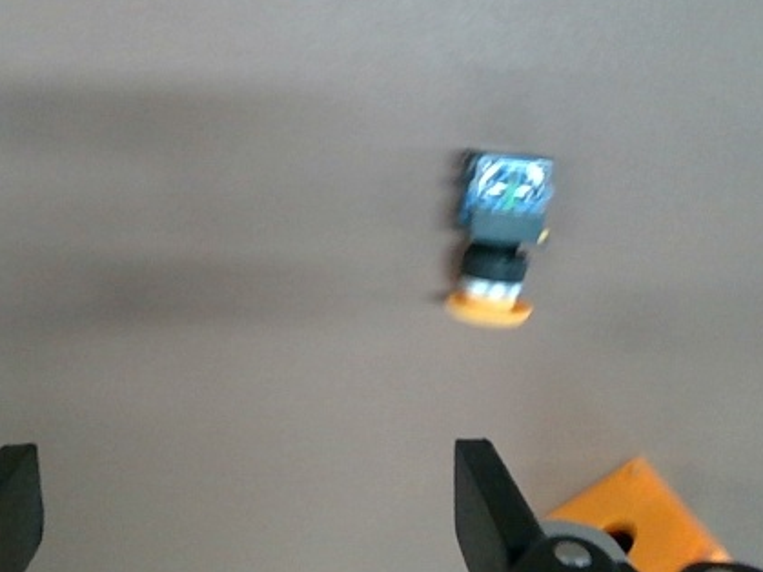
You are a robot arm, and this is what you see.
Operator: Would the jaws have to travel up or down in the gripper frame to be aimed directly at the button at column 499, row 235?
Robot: Up.
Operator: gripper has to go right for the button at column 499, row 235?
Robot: Yes.
